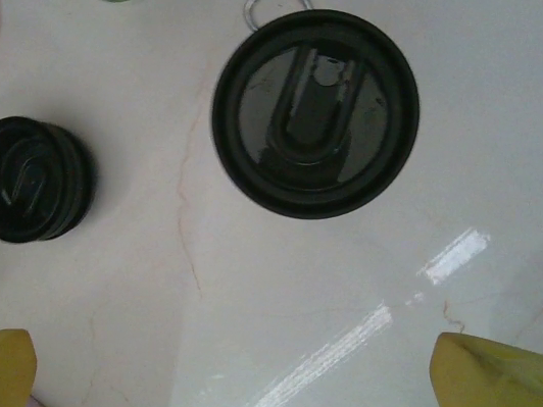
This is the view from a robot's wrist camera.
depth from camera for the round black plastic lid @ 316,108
16.0 cm

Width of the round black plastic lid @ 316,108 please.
8.6 cm

